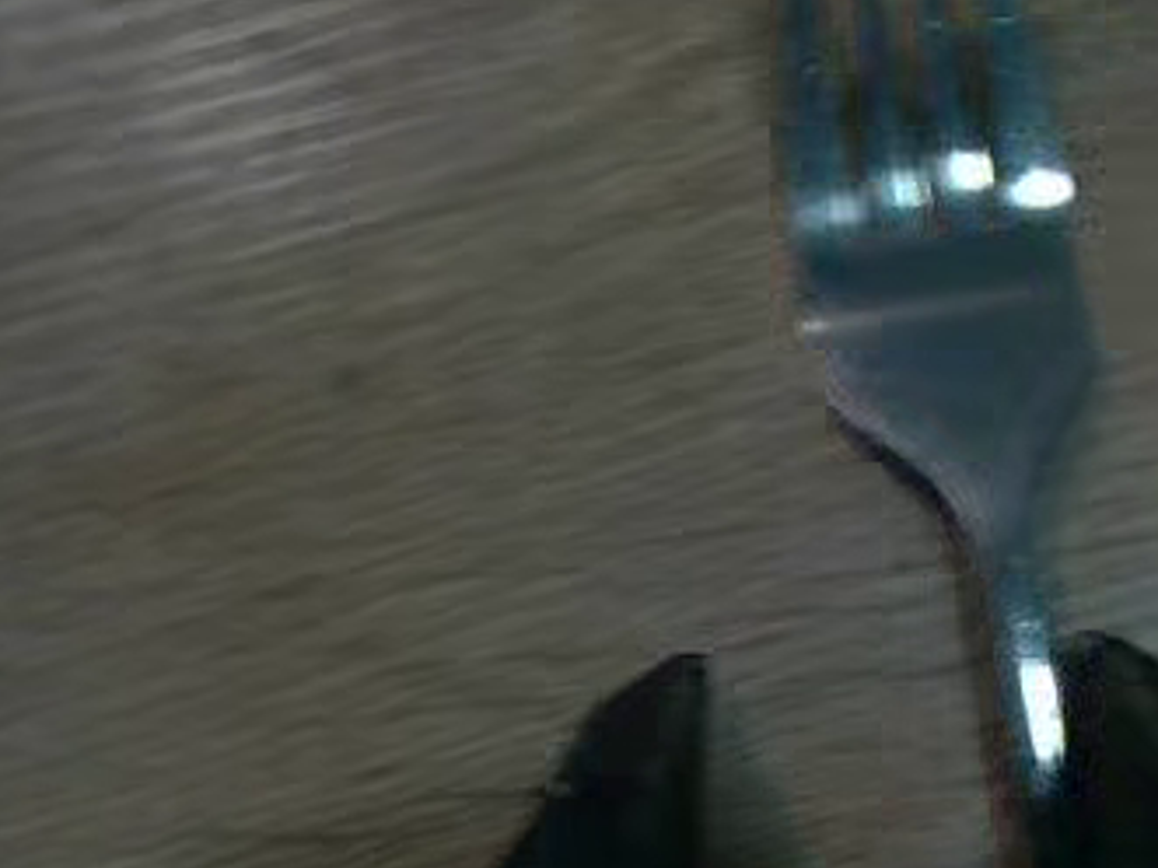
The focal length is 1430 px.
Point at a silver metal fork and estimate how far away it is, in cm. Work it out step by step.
Location: (928, 169)
Endpoints: (802, 333), (1084, 298)
Apparent size = sqrt((1084 - 802)^2 + (333 - 298)^2) = 284 px
True size: about 2.3 cm
Distance = focal length * true size / apparent size = 1430 * 2.3 / 284 = 11.6 cm
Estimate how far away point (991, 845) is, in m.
0.11
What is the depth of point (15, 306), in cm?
11.9
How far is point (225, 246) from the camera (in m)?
0.12
